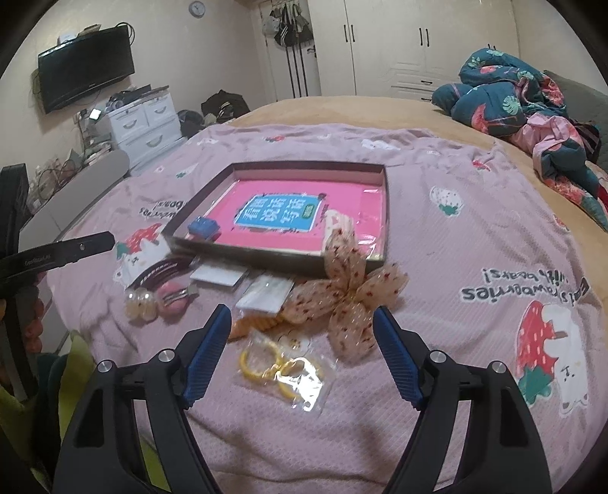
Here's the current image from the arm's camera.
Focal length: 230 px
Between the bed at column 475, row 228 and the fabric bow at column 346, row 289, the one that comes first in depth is the fabric bow.
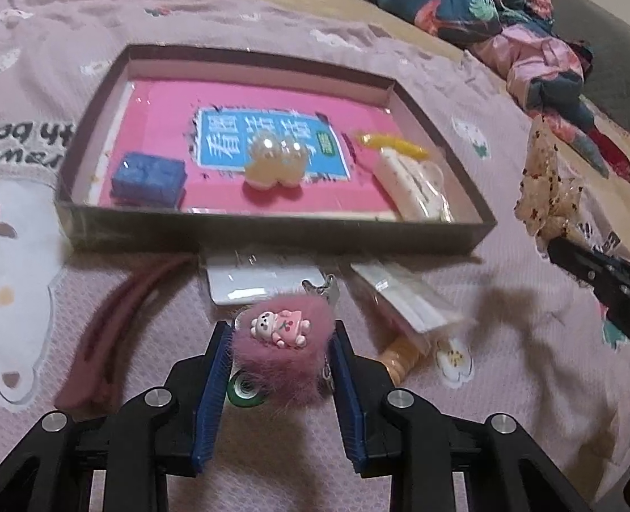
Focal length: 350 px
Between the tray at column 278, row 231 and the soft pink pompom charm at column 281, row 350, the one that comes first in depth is the soft pink pompom charm.
